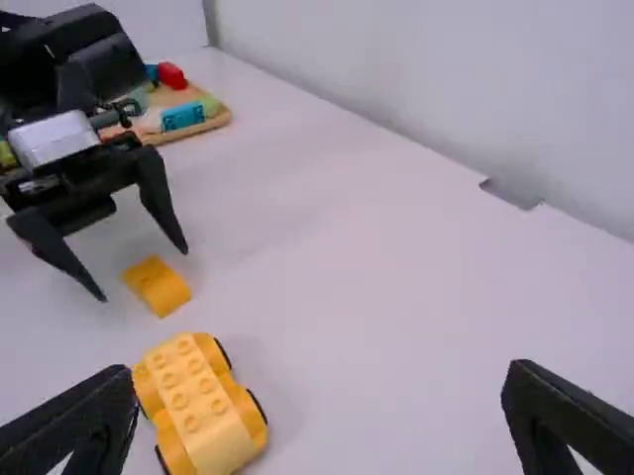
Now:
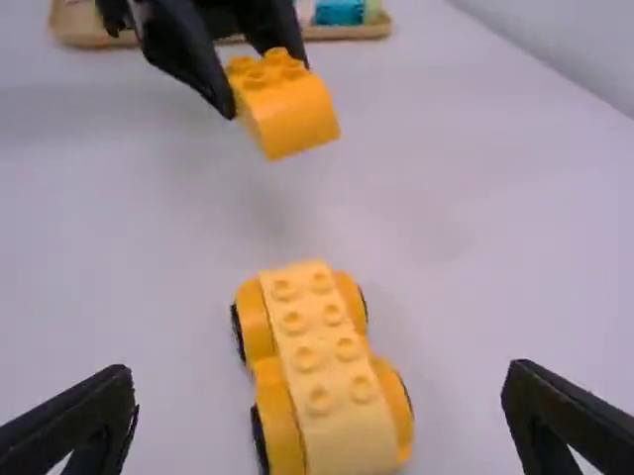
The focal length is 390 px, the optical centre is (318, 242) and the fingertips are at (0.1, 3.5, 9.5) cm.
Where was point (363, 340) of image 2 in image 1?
[219, 376]
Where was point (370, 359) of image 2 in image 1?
[224, 386]
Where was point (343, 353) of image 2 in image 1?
[204, 389]
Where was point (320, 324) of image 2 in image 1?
[187, 374]
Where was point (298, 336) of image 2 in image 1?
[173, 388]
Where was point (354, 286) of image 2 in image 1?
[211, 340]
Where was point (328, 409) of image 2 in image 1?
[197, 426]
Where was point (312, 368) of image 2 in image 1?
[183, 405]
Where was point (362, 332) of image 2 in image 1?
[221, 370]
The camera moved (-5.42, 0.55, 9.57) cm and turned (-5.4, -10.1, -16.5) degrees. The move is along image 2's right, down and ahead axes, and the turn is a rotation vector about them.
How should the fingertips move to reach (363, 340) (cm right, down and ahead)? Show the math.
Same point in image 1: (219, 376)
Lens distortion: small
Without the rotation = (219, 376) rotated by (5.4, 10.1, 16.5) degrees = (264, 311)
Shift in x = 264 - 363 = -99 px
Pixels from centre = 264 - 318 = -54 px
Depth = (focal length * move right - pixels from centre * move ahead) / shift = (390 * (-5.42) - (-54) * 9.57) / (-99) = (-2113.8 - (-516.78)) / (-99) = -1597.02 / (-99) = 16.1 cm
Right of the camera = (x - centre x) * depth / focal length = (363 - 318) * 16.1 / 390 = 1.9 cm
Down from the camera = (y - centre y) * depth / focal length = (340 - 242) * 16.1 / 390 = 4.0 cm
Offset = (right, down, depth) - fingertips = (1.9, 4.0, 16.1) - (0.1, 3.5, 9.5) = (1.8, 0.5, 6.6) cm
If I closed now, would that point be between the fingertips? no
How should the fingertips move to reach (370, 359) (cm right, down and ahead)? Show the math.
Same point in image 1: (224, 386)
Lens distortion: small
Without the rotation = (224, 386) rotated by (5.4, 10.1, 16.5) degrees = (266, 321)
Shift in x = 266 - 370 = -104 px
Pixels from centre = 266 - 318 = -52 px
Depth = (focal length * move right - pixels from centre * move ahead) / shift = (390 * (-5.42) - (-52) * 9.57) / (-104) = (-2113.8 - (-497.64)) / (-104) = -1616.16 / (-104) = 15.5 cm
Right of the camera = (x - centre x) * depth / focal length = (370 - 318) * 15.5 / 390 = 2.1 cm
Down from the camera = (y - centre y) * depth / focal length = (359 - 242) * 15.5 / 390 = 4.7 cm
Offset = (right, down, depth) - fingertips = (2.1, 4.7, 15.5) - (0.1, 3.5, 9.5) = (2.0, 1.2, 6.0) cm
If I closed now, would that point be between the fingertips? no
